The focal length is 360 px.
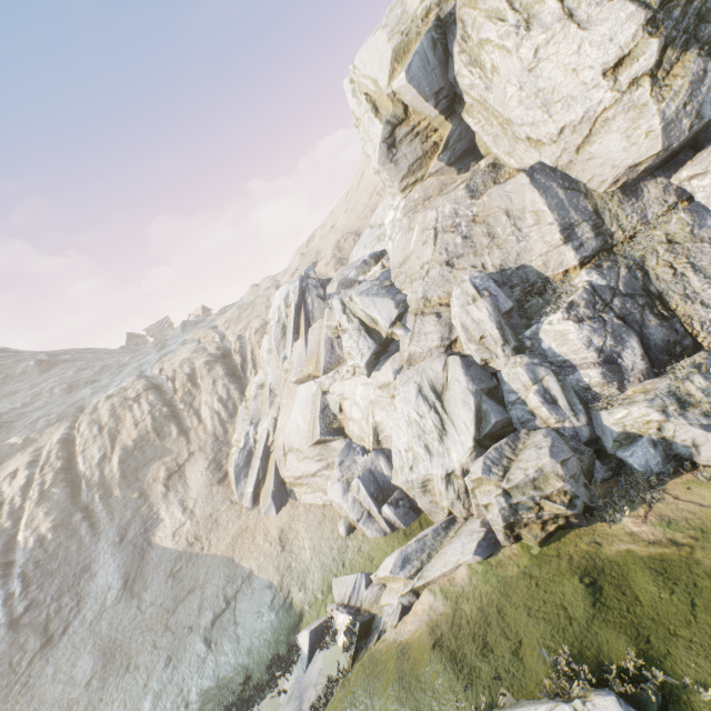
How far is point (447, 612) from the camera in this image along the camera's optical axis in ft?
35.6

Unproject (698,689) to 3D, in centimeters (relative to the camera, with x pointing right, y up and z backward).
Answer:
(602, -586, -624)

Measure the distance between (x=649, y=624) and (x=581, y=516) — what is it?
3.18 m

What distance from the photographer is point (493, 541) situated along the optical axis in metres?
12.0

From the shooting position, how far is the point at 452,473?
1367cm

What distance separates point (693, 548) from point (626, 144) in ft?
44.2

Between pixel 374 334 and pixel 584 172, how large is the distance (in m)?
11.8

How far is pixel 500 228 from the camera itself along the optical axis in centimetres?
1669

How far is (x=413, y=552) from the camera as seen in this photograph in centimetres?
1341

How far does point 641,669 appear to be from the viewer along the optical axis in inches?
275

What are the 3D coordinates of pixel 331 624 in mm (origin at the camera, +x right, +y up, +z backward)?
(-908, -10242, -13516)

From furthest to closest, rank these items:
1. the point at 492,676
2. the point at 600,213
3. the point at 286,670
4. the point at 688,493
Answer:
the point at 600,213
the point at 286,670
the point at 688,493
the point at 492,676

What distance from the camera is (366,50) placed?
20266 mm

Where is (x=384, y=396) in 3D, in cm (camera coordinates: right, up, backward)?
(156, -215, -1883)

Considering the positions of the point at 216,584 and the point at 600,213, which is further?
the point at 216,584

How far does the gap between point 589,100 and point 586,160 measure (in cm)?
213

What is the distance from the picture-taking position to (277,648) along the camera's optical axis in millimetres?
14156

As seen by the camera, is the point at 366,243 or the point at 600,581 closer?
the point at 600,581

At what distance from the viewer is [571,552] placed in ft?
33.4

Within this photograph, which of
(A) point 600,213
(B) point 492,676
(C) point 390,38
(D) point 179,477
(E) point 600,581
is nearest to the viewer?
(B) point 492,676

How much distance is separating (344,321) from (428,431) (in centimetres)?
869

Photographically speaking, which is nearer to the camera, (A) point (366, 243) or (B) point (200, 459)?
(B) point (200, 459)

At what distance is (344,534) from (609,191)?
18.9 metres
